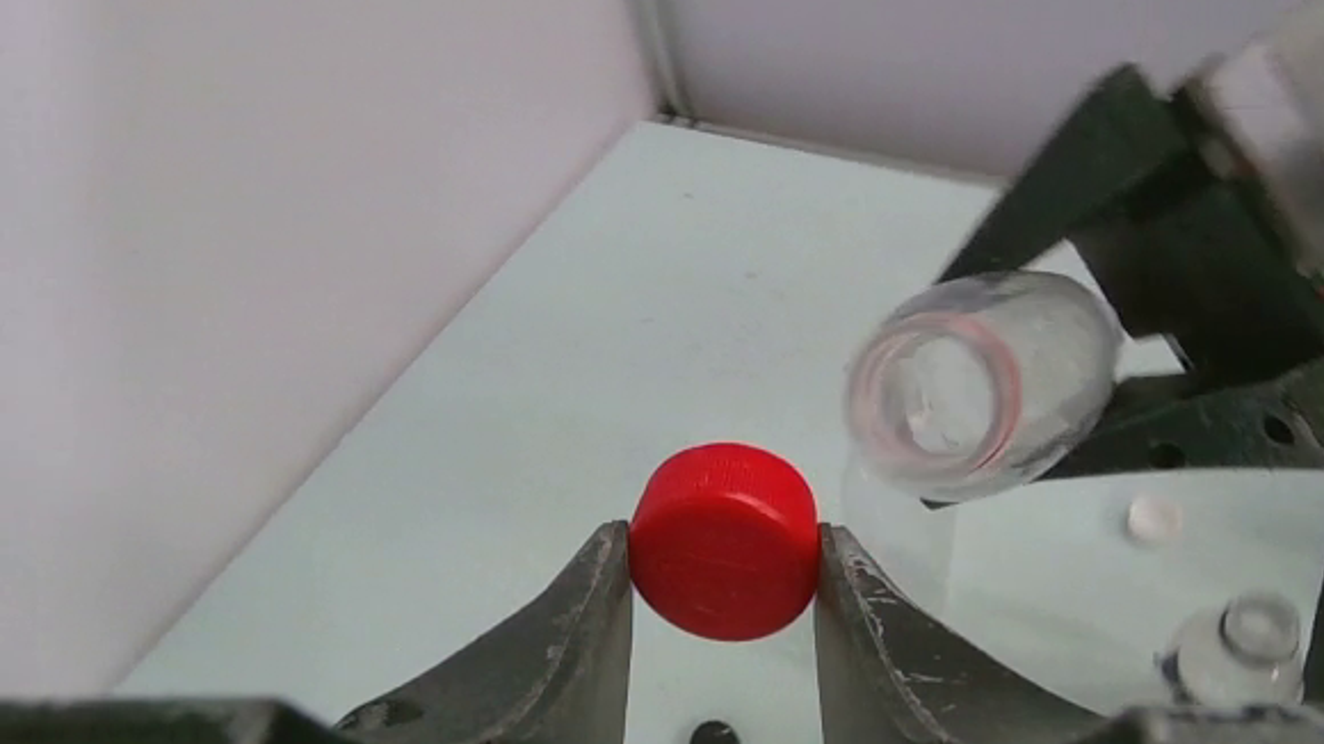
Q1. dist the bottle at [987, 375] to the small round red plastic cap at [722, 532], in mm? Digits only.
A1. 71

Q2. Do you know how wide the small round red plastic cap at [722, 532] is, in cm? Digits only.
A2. 2.9

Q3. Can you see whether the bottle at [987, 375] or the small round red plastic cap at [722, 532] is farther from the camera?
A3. bottle

